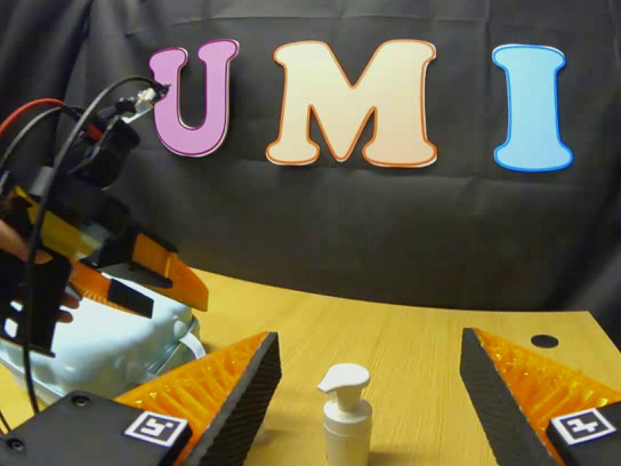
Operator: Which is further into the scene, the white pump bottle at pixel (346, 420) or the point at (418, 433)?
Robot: The point at (418, 433).
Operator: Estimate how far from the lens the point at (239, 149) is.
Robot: 82.5 cm.
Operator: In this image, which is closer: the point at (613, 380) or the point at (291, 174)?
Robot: The point at (613, 380).
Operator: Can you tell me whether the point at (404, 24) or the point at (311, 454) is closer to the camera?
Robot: The point at (311, 454).
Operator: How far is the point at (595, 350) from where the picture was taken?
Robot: 48.1 cm.
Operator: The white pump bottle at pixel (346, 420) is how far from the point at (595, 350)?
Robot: 50.0 cm.
